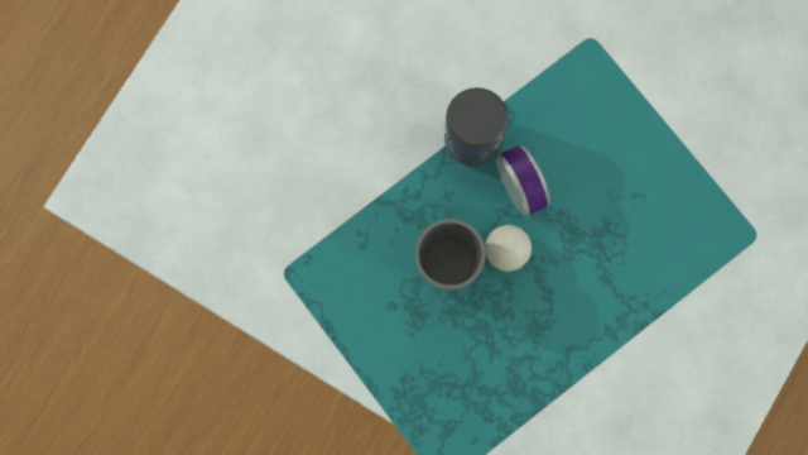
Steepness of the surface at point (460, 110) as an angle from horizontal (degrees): 0
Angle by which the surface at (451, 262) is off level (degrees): 0
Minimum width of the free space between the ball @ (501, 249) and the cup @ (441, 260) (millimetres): 11
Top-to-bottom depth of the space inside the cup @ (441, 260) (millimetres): 97
